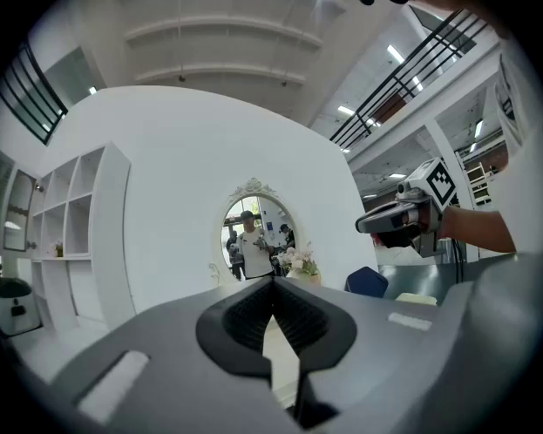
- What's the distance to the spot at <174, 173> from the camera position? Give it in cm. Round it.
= 68
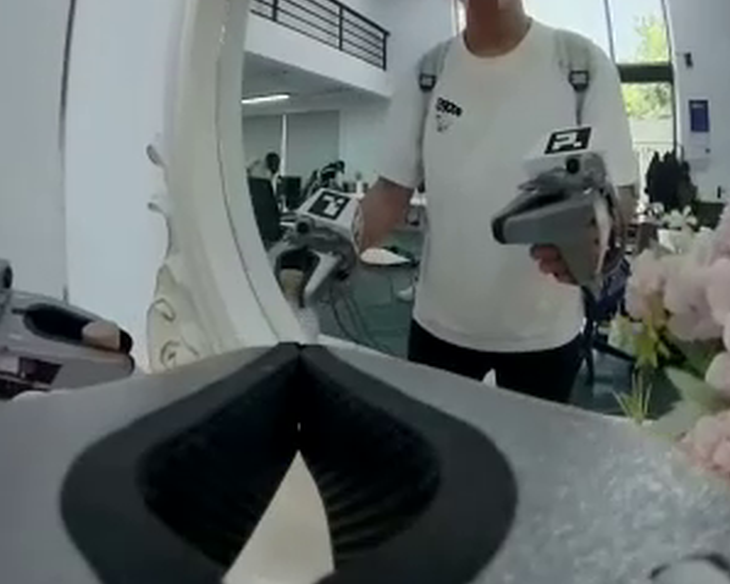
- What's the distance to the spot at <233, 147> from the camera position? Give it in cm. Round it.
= 32
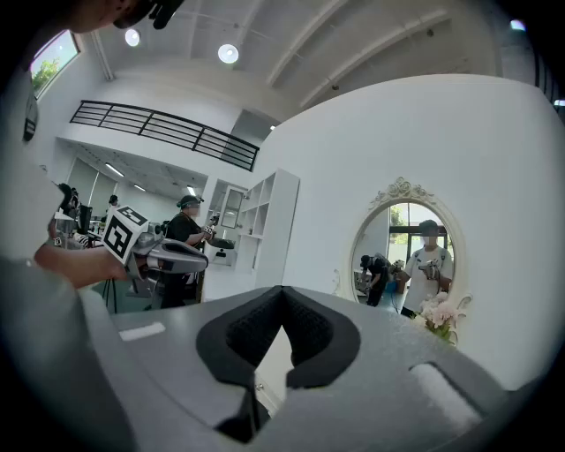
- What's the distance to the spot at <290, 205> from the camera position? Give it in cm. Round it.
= 119
